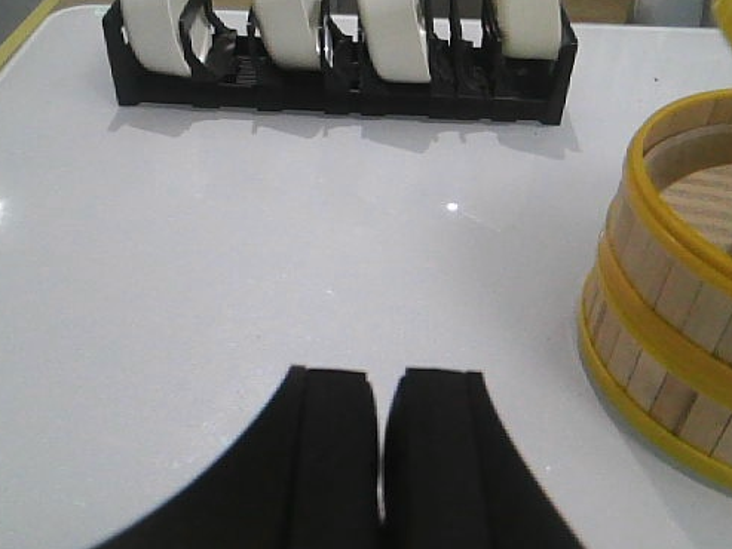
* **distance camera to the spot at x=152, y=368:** 431 mm
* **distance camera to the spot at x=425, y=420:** 101 mm
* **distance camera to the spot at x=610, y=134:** 655 mm
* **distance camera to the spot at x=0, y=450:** 389 mm
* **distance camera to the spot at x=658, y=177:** 401 mm
